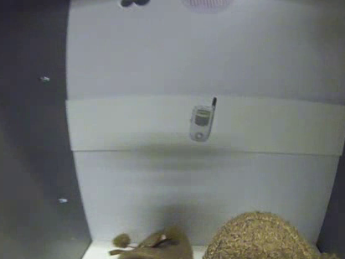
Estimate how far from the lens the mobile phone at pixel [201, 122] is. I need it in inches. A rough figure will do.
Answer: 13 inches
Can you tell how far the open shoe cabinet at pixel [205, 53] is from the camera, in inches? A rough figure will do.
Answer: 12 inches
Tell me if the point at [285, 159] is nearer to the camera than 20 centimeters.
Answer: Nope
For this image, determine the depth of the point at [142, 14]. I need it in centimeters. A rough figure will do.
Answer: 31 centimeters
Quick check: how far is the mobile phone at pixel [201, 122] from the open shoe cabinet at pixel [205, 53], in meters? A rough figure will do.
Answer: 0.09 meters
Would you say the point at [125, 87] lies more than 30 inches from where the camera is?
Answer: Nope
